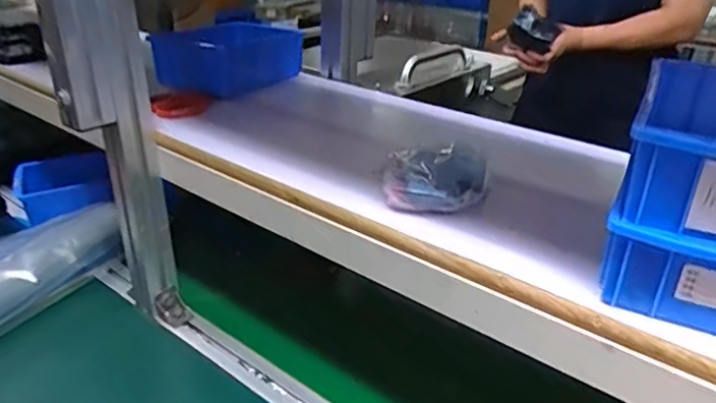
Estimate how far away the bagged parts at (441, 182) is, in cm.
49.2
